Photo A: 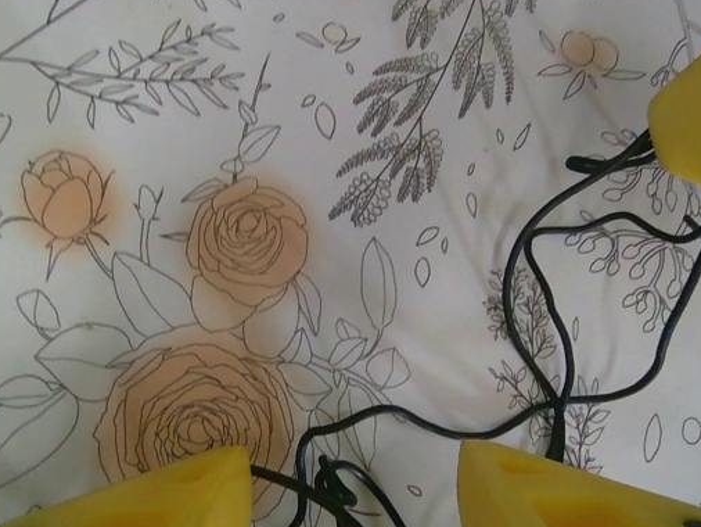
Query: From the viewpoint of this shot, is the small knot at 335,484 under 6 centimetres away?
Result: No
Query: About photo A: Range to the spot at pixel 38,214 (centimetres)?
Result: 11.1
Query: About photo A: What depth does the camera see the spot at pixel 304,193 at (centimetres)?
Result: 12.3
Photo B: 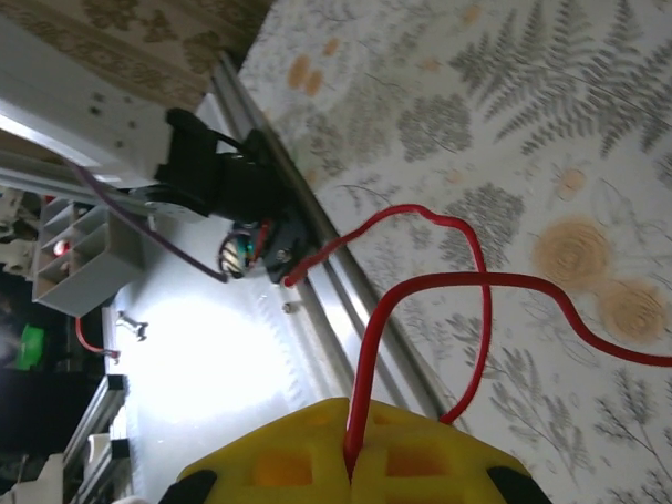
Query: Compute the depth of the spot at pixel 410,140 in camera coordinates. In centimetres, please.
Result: 33.1
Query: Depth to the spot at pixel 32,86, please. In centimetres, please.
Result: 25.9
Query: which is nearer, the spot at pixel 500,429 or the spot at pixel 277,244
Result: spot at pixel 500,429
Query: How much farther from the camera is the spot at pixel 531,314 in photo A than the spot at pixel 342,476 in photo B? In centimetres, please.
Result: 6.7
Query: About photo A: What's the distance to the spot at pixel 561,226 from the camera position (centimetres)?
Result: 13.5
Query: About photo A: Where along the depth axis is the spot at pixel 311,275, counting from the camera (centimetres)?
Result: 12.0
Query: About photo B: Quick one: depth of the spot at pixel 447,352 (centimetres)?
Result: 27.3
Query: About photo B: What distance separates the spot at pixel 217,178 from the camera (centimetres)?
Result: 39.7
